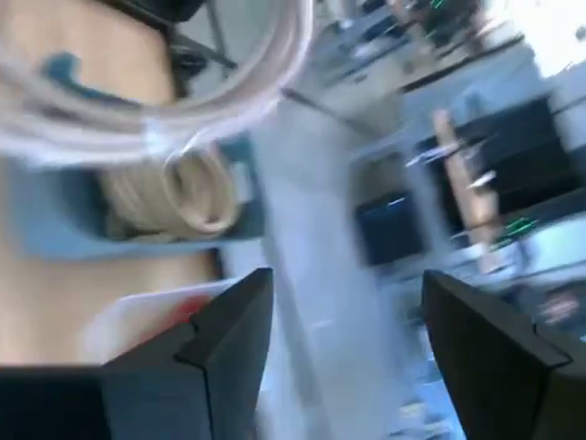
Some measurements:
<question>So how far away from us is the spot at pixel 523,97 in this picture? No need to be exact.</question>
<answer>I'd say 327 centimeters.</answer>
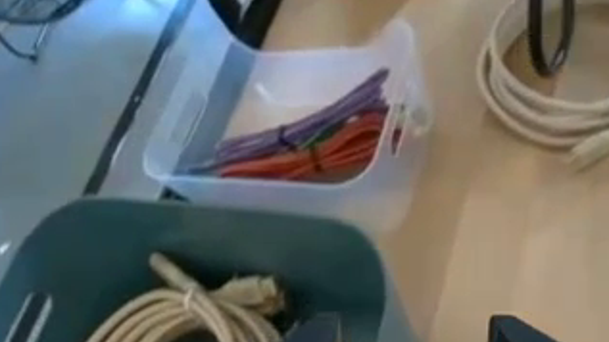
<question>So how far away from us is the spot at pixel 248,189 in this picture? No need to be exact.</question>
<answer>I'd say 43 centimeters.</answer>
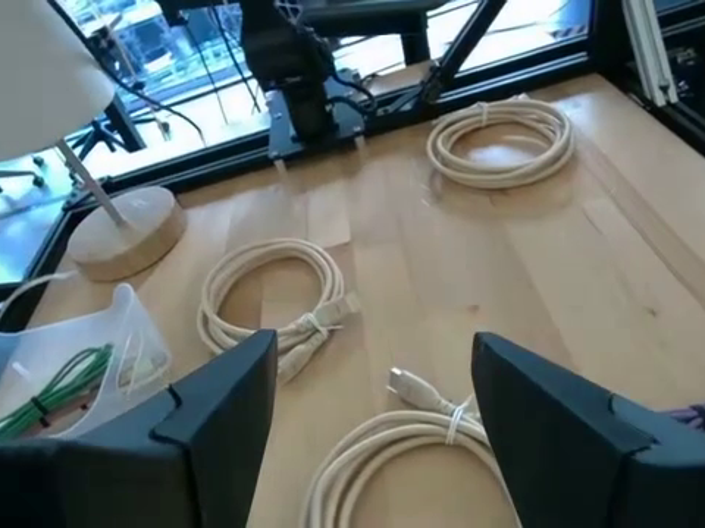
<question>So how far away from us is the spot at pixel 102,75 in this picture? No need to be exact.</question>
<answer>I'd say 46 centimeters.</answer>
